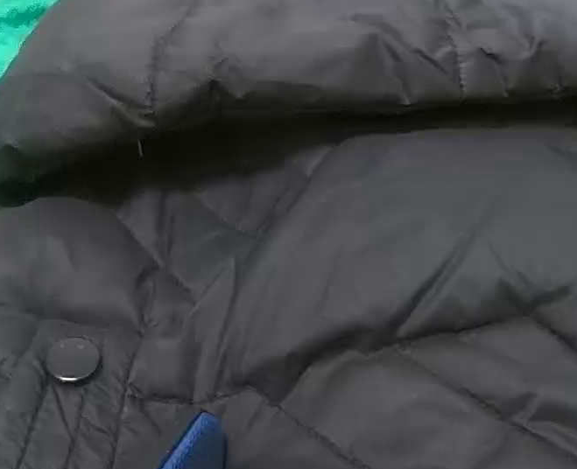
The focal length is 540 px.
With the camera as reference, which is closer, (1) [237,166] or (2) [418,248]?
(2) [418,248]

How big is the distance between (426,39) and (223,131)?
0.078 metres

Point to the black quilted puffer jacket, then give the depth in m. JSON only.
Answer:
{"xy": [453, 245], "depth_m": 0.124}

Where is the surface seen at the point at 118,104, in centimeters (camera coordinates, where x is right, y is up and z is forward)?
(-6.0, 4.4, 17.8)

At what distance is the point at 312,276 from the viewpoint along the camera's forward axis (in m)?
0.126

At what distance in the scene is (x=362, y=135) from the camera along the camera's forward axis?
0.575 ft

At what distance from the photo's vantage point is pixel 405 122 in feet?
0.598

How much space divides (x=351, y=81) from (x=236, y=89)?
0.038 metres

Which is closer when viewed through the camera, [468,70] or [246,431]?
[246,431]

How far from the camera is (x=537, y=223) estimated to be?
125 millimetres

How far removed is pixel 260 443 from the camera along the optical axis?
106 millimetres

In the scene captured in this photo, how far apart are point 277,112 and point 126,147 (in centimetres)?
5.6

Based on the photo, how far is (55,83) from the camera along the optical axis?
0.601 ft

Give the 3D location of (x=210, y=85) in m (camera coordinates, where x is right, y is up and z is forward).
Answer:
(-0.028, 0.049, 0.177)

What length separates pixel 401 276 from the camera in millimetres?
119

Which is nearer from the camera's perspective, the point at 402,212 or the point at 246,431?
the point at 246,431

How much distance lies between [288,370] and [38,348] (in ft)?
0.212

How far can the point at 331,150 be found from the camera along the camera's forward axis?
0.173 metres
